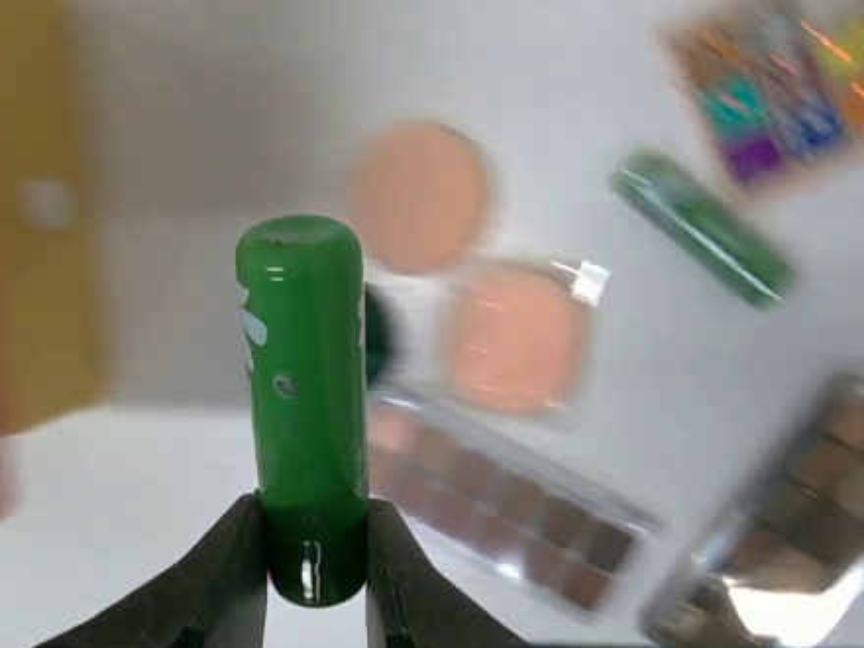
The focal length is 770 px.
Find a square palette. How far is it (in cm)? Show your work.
Location: (533, 521)
Opposite edges: (469, 551), (522, 448)
Span in the image = √((522 - 469)² + (551 - 448)²) = 116 px
True span ≈ 5.1 cm
Depth = focal length · true span / span in the image = 770 · 5.1 / 116 = 33.9 cm
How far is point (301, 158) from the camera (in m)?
0.323
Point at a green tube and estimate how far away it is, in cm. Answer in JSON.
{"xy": [301, 273], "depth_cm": 11.2}
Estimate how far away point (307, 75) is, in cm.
31.5
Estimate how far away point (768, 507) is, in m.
0.297
